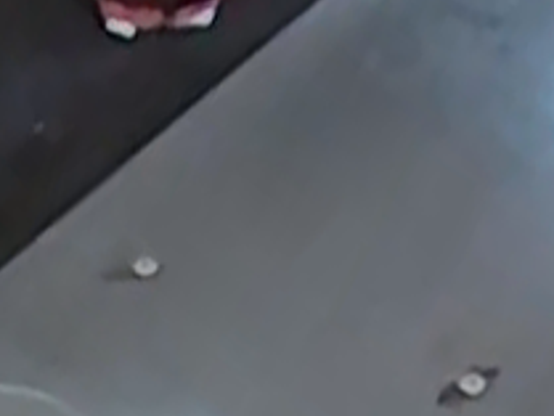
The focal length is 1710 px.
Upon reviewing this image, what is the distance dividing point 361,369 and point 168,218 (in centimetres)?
10.9

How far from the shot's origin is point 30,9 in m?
0.89

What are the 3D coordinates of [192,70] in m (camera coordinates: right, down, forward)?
(-0.045, -0.074, 0.917)

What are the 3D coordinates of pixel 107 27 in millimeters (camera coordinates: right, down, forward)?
(-89, -95, 898)

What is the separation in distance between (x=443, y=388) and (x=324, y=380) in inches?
1.65

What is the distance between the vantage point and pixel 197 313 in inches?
25.34

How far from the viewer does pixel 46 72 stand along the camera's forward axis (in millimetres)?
834

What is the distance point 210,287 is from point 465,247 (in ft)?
0.36

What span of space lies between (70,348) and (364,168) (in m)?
0.17

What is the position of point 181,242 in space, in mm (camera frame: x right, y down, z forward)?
(-37, 13, 667)

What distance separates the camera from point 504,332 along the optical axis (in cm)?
63.6

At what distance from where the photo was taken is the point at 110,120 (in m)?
0.84

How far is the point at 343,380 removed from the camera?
61.0cm

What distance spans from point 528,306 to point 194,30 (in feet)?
1.01

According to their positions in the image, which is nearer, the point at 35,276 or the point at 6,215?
the point at 35,276

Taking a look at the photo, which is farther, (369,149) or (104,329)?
(369,149)

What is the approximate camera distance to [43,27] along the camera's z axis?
2.865 ft

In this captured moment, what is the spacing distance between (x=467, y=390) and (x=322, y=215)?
0.12 meters

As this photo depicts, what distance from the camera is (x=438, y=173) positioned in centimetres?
74.0

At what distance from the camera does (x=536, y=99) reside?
80.6cm

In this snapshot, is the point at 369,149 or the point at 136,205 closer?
the point at 136,205
